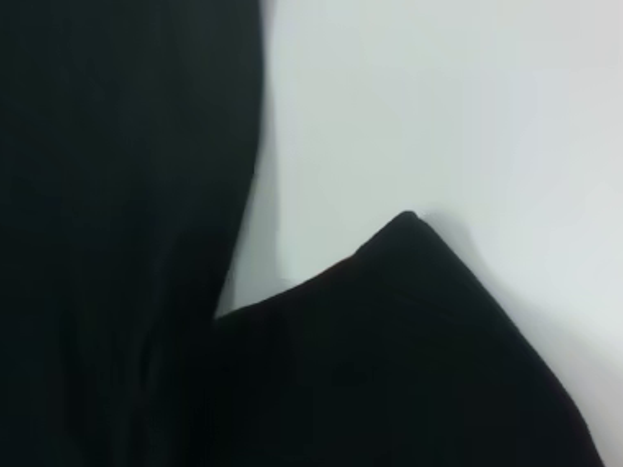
the surface at (74, 53) depth value (centimeters):
36.7
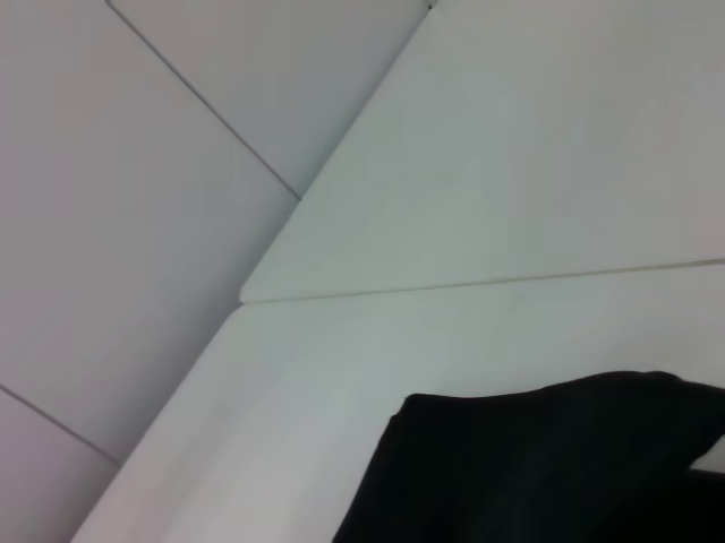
the surface at (52, 209) depth value (centimeters):
71.8
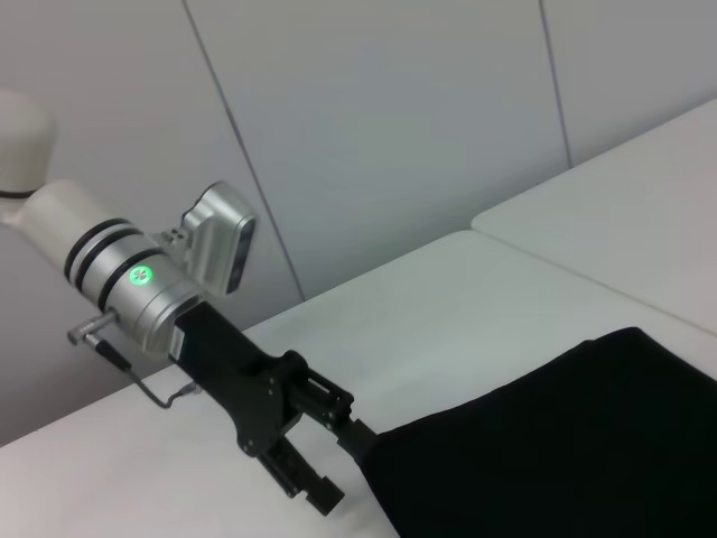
the surface at (174, 86) depth value (centimeters):
71.0
